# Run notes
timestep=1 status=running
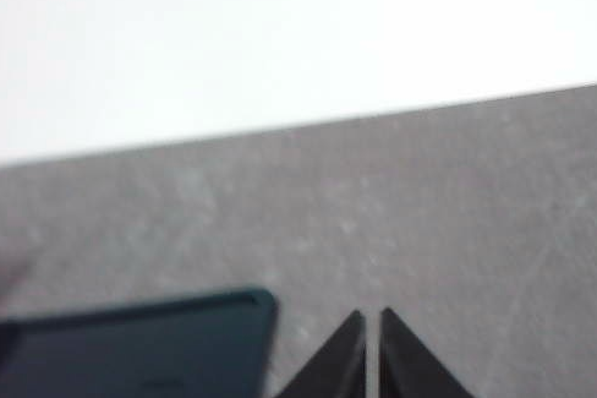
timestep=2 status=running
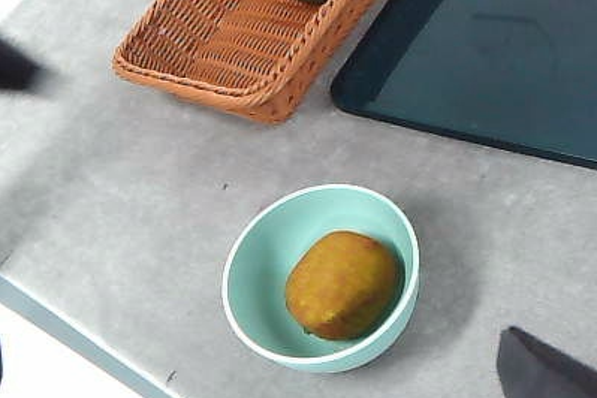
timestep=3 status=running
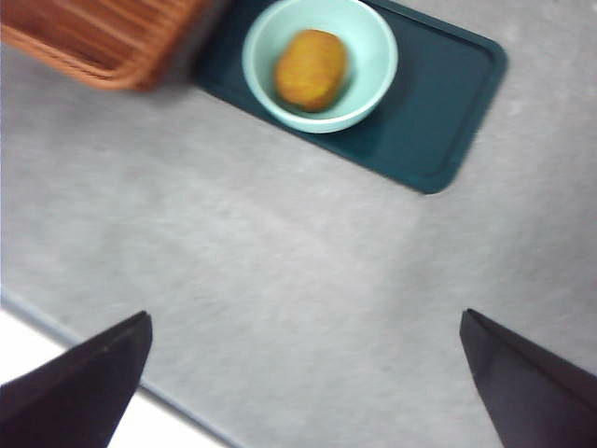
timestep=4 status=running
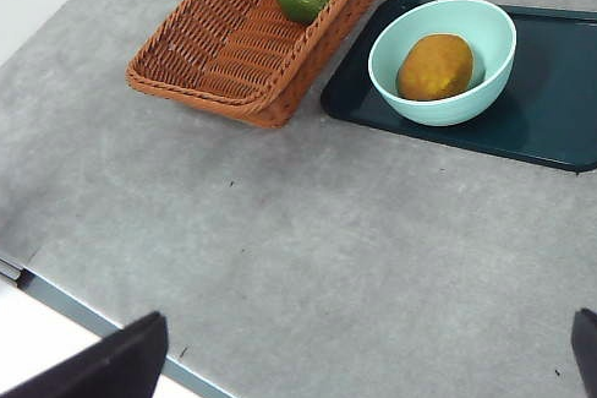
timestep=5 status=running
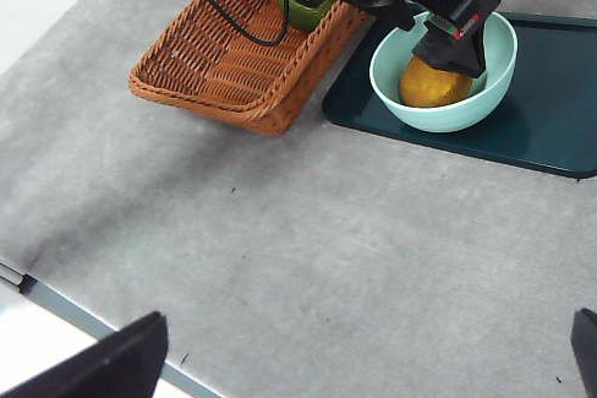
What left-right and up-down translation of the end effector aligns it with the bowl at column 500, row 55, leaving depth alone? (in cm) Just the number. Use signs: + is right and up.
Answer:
(11, 2)
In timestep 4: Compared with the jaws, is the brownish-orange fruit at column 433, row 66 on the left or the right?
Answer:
right
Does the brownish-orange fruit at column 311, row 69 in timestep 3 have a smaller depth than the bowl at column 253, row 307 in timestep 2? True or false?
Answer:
True.
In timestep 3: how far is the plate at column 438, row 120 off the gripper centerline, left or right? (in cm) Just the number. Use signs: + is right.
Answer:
12
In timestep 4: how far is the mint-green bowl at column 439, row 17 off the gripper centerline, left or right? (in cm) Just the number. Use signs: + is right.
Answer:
6
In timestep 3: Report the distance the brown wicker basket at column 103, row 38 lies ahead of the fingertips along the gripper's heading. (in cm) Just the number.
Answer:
35
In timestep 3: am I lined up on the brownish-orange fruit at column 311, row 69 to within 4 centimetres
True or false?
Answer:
False.
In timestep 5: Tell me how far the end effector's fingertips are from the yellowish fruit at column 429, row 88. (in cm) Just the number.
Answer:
35
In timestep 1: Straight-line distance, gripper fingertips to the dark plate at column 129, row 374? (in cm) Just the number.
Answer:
32
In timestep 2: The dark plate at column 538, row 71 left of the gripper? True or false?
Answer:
False.
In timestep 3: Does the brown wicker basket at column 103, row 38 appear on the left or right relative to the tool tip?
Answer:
left
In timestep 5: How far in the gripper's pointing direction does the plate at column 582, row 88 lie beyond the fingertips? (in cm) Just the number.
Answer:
35
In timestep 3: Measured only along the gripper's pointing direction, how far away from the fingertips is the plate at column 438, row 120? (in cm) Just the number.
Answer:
29
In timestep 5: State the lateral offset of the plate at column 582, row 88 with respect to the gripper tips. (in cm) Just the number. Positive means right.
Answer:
17
